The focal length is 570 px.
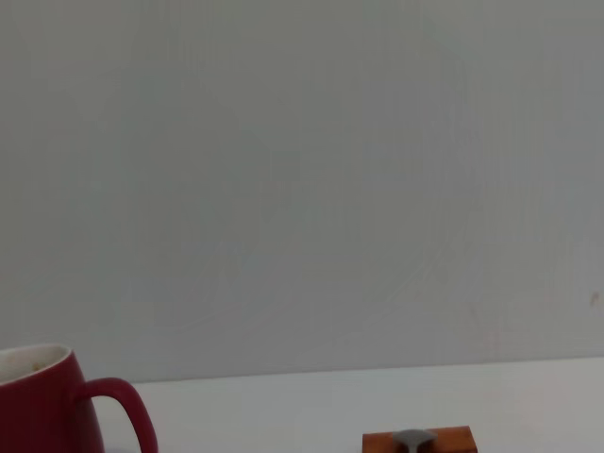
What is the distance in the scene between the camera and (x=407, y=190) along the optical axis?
459 mm

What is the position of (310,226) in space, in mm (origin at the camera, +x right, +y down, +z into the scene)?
(1, -2, 475)

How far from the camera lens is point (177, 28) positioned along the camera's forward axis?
0.459m

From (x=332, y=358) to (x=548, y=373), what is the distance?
0.559 feet

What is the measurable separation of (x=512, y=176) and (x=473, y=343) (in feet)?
0.459

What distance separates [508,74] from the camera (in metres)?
0.435

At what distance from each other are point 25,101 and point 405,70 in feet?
1.044

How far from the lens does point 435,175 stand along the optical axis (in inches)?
17.89

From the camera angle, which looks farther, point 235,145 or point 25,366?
point 235,145

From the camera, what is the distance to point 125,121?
0.479 m

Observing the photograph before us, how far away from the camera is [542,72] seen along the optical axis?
17.05 inches

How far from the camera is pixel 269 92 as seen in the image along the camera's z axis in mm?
458

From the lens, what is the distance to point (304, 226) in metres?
0.475

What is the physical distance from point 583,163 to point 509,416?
7.91 inches

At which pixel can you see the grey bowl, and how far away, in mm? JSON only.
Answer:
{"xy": [412, 439], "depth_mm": 305}

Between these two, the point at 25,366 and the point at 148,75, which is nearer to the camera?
the point at 25,366

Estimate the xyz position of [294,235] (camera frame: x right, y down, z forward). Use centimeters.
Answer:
(-1.1, 0.6, 47.8)
